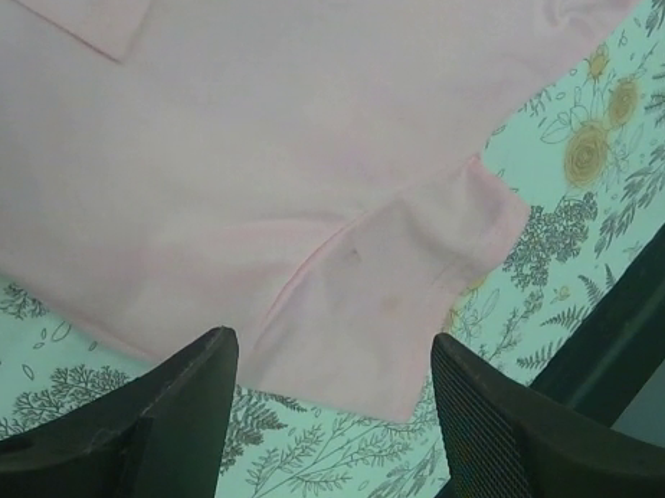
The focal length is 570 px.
(1) distance gripper fingertips→the pink cloth at column 267, row 176?
Solution: 117 millimetres
